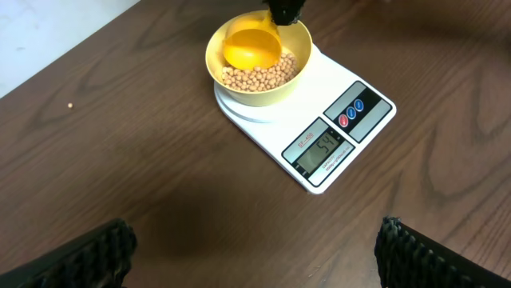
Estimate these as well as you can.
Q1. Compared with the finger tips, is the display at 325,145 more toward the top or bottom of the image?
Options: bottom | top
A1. top

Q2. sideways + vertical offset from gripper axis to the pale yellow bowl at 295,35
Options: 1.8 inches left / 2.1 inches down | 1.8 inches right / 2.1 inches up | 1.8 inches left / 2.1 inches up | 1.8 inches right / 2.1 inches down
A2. 1.8 inches right / 2.1 inches up

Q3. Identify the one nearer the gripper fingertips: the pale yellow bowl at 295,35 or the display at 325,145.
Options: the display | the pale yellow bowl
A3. the display

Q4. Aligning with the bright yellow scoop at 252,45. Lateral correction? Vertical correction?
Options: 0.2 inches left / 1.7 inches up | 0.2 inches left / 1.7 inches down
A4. 0.2 inches left / 1.7 inches up

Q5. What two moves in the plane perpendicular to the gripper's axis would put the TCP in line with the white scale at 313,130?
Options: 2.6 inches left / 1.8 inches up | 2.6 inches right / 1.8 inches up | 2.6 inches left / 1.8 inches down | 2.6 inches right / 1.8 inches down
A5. 2.6 inches right / 1.8 inches down

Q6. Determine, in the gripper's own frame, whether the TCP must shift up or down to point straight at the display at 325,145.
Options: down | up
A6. down

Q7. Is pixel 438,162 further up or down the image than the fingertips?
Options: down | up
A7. up

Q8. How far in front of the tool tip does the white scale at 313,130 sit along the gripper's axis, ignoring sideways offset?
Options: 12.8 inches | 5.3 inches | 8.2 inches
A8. 8.2 inches

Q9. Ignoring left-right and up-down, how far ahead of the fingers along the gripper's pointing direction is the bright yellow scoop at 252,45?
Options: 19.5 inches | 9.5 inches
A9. 9.5 inches

